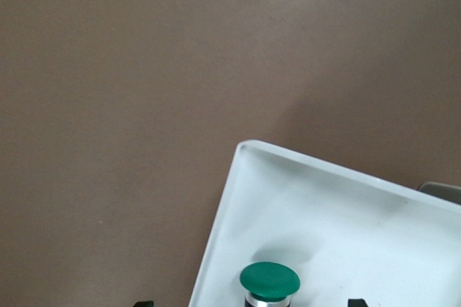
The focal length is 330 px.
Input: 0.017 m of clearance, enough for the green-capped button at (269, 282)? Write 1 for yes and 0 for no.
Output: 0
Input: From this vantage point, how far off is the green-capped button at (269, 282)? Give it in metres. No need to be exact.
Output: About 0.20 m.
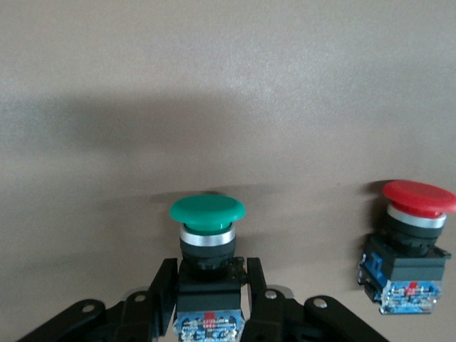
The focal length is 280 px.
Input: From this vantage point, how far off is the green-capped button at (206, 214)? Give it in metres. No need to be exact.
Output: About 0.13 m.
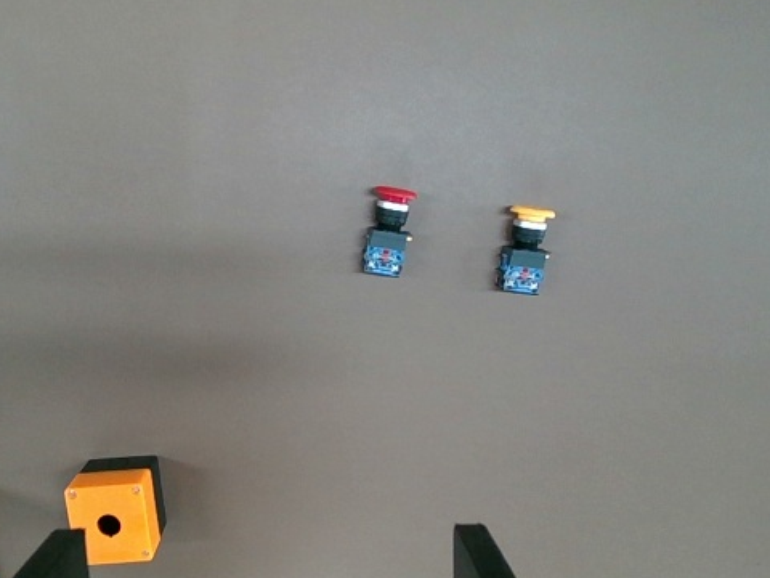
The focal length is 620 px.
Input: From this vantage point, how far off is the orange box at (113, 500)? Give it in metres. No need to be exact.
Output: About 0.56 m.
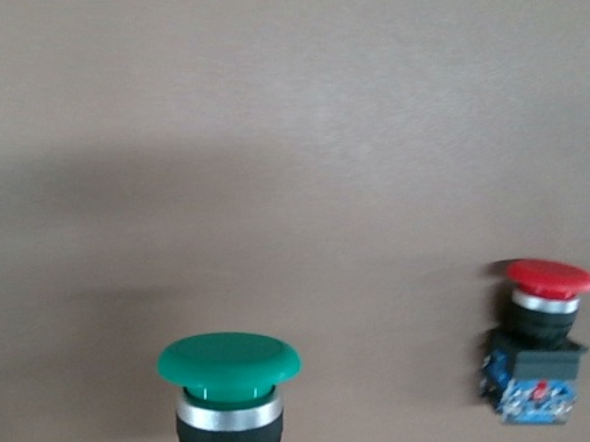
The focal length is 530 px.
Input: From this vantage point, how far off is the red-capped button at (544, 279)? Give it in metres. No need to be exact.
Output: About 0.24 m.
